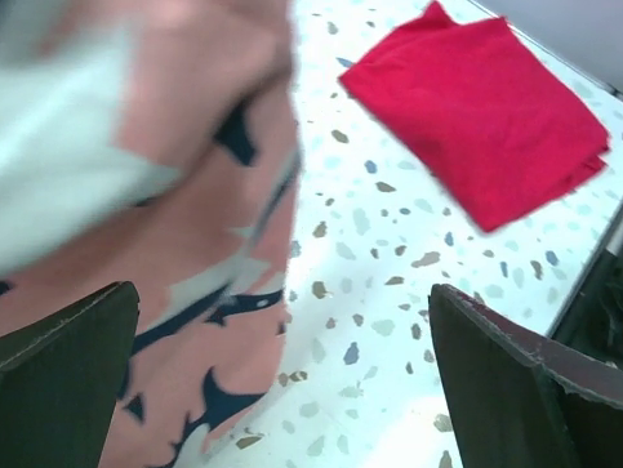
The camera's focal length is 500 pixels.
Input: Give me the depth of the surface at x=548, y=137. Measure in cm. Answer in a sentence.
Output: Seen from the camera, the surface at x=548, y=137 lies at a depth of 52.7 cm.
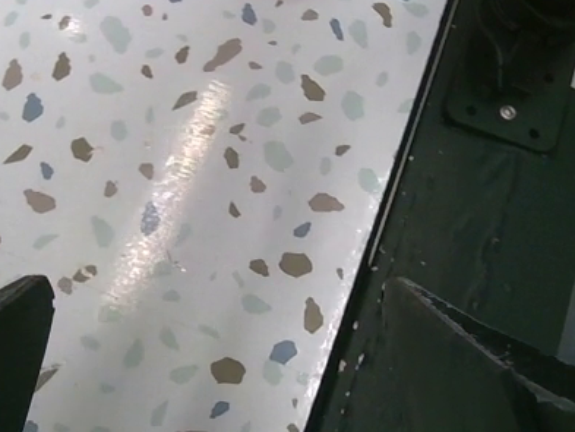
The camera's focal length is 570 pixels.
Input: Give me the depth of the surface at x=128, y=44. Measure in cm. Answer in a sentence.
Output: Seen from the camera, the surface at x=128, y=44 lies at a depth of 35.4 cm.
